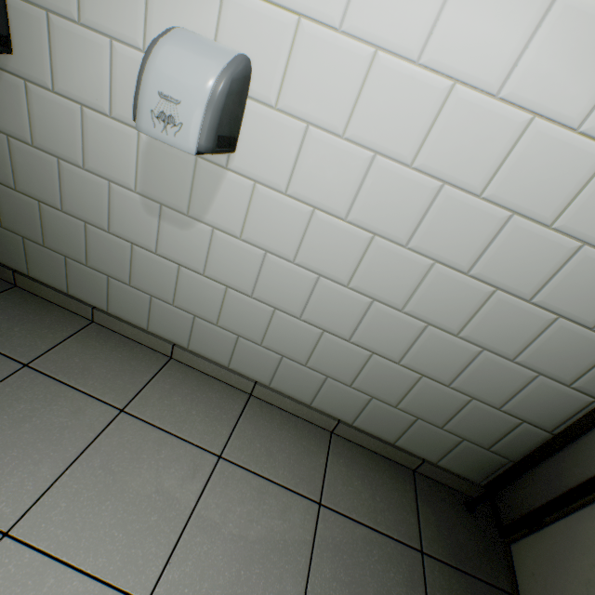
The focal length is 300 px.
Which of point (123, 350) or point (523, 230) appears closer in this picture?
point (523, 230)

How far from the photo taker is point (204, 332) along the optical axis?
1.57m

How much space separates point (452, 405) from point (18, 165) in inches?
90.9

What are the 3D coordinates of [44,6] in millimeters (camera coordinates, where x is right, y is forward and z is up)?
(-882, 1035, 1014)

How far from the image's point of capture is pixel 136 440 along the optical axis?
4.25 ft

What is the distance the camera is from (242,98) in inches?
38.6

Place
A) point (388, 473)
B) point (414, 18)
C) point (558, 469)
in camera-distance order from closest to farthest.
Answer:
1. point (414, 18)
2. point (558, 469)
3. point (388, 473)

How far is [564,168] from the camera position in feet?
2.97

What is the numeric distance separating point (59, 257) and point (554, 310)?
2274 millimetres

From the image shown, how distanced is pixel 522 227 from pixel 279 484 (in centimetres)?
142

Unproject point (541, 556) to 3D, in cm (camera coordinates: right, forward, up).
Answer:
(93, 113, -99)

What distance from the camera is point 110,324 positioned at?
1691mm

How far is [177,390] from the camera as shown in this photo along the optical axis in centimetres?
155

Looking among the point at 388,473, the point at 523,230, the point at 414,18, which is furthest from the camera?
the point at 388,473

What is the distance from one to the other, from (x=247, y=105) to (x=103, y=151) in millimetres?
665

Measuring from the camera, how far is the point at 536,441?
4.57ft

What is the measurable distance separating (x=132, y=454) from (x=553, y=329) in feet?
5.77

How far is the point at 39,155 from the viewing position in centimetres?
131

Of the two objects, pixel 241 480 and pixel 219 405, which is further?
pixel 219 405

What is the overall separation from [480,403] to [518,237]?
0.78 m

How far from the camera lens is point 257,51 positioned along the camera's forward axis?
95cm

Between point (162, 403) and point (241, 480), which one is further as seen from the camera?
point (162, 403)

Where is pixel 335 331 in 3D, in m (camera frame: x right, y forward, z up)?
(0.17, 1.38, -0.16)
